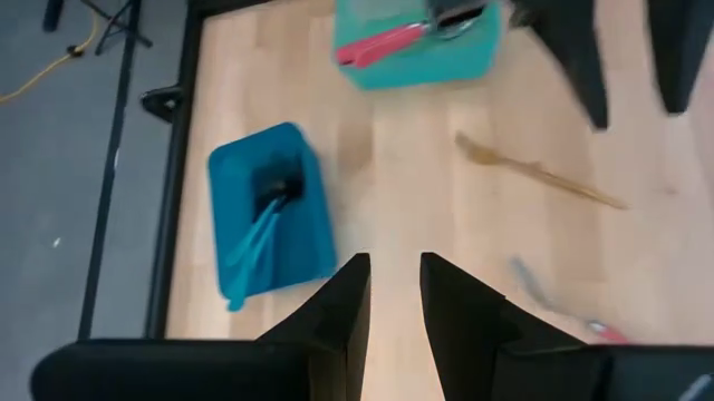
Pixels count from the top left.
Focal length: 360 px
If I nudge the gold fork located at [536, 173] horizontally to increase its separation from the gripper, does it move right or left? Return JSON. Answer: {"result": "right"}
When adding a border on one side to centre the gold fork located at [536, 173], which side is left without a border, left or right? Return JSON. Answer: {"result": "left"}
